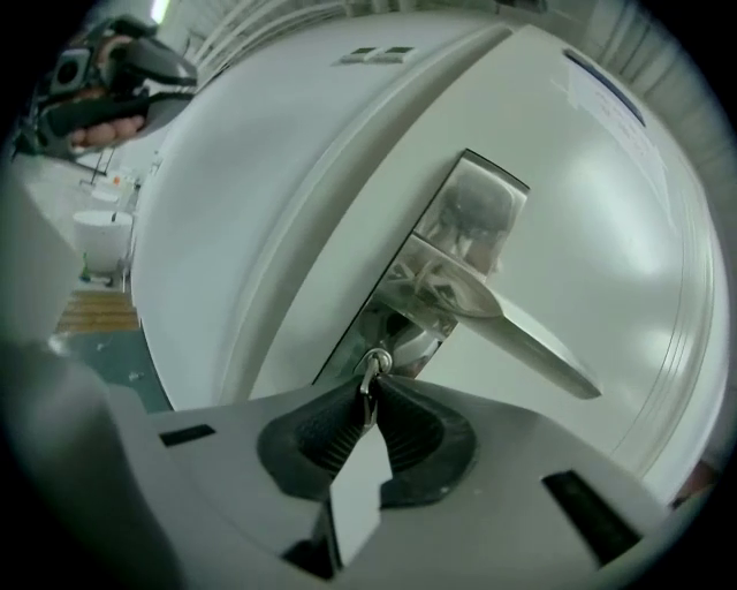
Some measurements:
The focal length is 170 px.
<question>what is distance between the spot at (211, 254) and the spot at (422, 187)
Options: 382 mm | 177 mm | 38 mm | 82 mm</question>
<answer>382 mm</answer>
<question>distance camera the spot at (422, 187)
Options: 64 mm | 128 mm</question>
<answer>128 mm</answer>
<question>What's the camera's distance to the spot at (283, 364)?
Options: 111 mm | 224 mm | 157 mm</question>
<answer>157 mm</answer>
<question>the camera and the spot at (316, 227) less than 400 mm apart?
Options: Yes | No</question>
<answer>Yes</answer>
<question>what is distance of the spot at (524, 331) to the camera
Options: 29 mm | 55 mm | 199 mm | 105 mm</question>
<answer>55 mm</answer>
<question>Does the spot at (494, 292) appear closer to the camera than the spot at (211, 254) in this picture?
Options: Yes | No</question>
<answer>Yes</answer>
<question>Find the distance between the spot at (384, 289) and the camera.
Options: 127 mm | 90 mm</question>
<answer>127 mm</answer>
